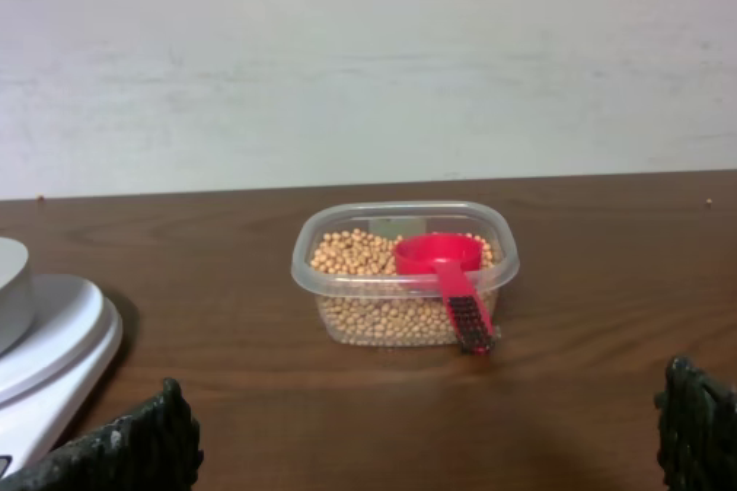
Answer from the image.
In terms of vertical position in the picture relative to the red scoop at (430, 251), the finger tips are further down.
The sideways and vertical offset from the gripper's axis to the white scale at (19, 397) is 0.242 m left and 0.127 m down.
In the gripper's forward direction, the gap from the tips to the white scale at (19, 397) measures 0.150 m.
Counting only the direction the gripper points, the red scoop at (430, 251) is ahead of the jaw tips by 0.262 m.
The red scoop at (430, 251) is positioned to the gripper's right.
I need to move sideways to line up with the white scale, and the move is 0.242 m left.
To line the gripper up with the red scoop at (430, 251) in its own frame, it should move 0.010 m right and 0.079 m down.
